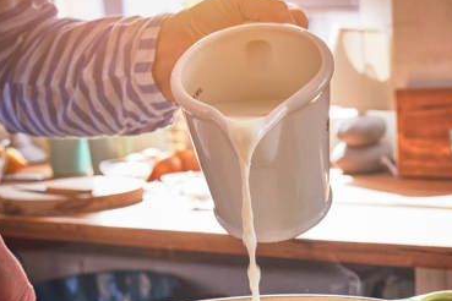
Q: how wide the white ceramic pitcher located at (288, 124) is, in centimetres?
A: I'd put it at 10.9 centimetres.
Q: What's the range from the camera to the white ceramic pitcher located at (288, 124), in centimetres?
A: I'd say 96.0 centimetres.
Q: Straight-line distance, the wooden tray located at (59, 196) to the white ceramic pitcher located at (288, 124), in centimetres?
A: Around 78.2 centimetres, point to point.
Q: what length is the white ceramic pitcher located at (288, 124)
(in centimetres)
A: Around 17.2 centimetres long.
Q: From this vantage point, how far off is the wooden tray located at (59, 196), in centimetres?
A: Its depth is about 167.2 centimetres.
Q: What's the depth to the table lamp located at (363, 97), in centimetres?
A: Looks like 179.7 centimetres.
